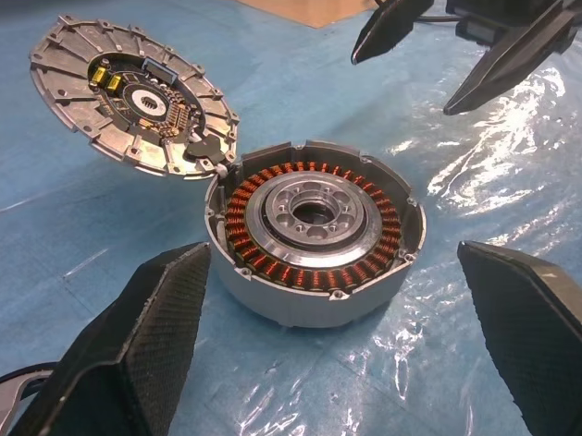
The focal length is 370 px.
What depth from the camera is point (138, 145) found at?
5.68 inches

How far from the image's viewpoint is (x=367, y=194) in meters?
0.170

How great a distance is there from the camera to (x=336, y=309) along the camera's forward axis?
0.439 feet

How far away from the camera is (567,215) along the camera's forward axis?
21.6 centimetres

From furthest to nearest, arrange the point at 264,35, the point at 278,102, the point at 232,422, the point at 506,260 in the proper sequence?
the point at 264,35 → the point at 278,102 → the point at 232,422 → the point at 506,260

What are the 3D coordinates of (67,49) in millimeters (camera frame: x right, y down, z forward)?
(-91, -69, 148)

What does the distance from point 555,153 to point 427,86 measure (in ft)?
0.387

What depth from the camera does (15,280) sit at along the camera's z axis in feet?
0.525

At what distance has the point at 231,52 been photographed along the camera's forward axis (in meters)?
0.347

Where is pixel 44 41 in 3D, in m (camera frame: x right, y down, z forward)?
(-0.097, -0.070, 0.144)

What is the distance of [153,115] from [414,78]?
0.839ft

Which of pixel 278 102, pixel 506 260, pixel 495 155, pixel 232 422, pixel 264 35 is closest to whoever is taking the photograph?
pixel 506 260

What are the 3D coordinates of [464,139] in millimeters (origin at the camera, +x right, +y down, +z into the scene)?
(129, -59, 268)

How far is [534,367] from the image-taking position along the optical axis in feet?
0.229

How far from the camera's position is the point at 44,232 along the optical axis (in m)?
0.179

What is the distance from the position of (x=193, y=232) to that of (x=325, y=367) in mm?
92

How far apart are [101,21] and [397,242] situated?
16.8 centimetres

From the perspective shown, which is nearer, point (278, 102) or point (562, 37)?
point (562, 37)

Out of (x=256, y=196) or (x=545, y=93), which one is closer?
(x=256, y=196)

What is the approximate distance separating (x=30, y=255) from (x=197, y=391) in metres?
0.106

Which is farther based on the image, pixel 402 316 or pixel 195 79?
pixel 195 79

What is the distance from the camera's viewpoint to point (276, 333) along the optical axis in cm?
14.9

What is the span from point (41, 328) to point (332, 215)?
129 mm
